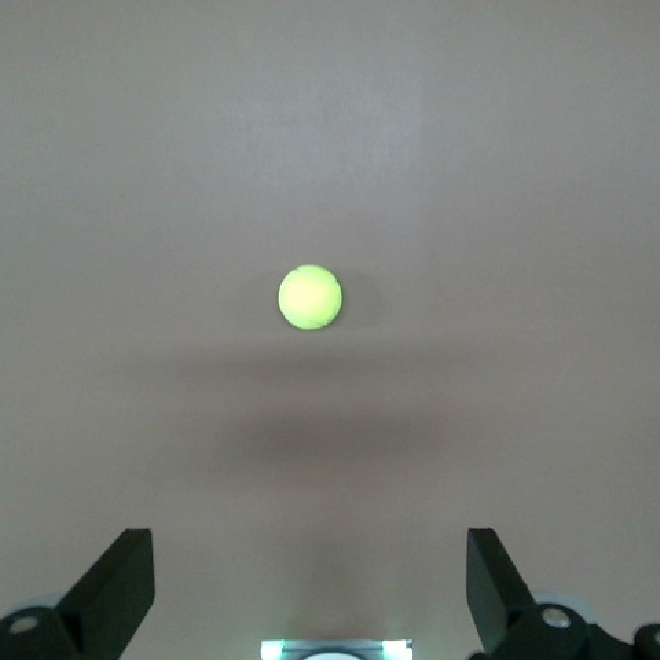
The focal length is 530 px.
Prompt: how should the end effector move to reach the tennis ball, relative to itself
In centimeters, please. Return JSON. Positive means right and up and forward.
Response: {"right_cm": -2.4, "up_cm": 6.9, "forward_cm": 37.9}

